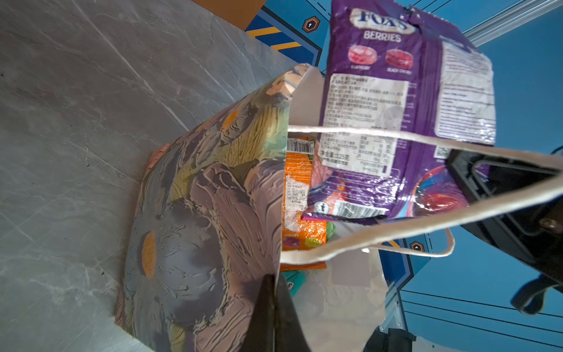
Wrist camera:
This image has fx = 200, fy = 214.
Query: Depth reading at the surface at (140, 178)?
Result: 286 mm
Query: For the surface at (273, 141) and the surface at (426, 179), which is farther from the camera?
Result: the surface at (426, 179)
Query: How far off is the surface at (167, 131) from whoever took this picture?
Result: 325 mm
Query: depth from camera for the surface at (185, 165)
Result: 137 mm
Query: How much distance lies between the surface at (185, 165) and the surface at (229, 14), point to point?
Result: 458 mm
